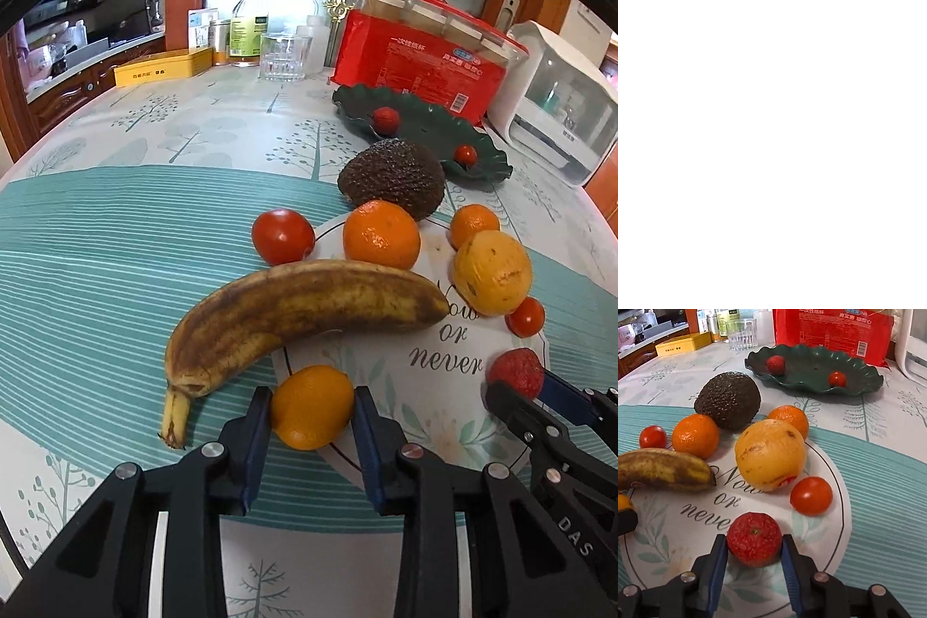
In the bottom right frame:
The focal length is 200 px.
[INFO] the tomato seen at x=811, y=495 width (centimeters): 2.9
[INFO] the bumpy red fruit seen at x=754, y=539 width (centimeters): 3.2
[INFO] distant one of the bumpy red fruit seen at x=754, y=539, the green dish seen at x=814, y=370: green dish
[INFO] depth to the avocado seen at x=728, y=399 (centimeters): 16.7
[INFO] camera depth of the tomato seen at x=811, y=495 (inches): 5.0
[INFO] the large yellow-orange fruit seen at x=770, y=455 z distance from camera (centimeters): 12.1
